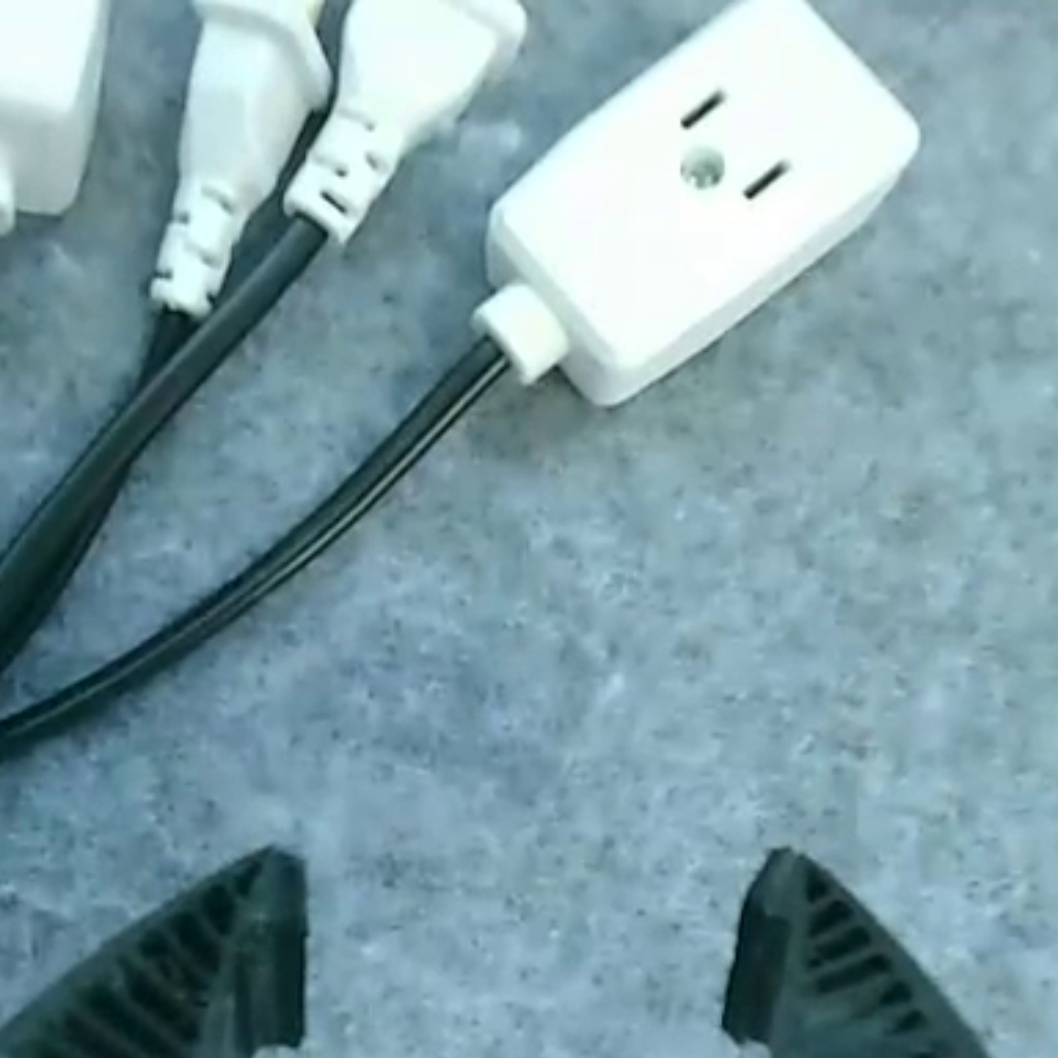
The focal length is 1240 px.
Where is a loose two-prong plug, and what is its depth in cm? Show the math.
Location: (411, 73)
Edge pixels: (342, 50), (434, 134)
Apparent size = sqrt((434 - 342)^2 + (134 - 50)^2) = 125 px
Real size: about 1.5 cm
Distance from the camera = focal length * real size / apparent size = 1240 * 1.5 / 125 = 14.9 cm
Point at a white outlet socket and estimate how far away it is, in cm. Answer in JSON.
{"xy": [706, 196], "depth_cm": 14.7}
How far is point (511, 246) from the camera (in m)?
0.151
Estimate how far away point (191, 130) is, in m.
0.155
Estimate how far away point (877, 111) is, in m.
0.151
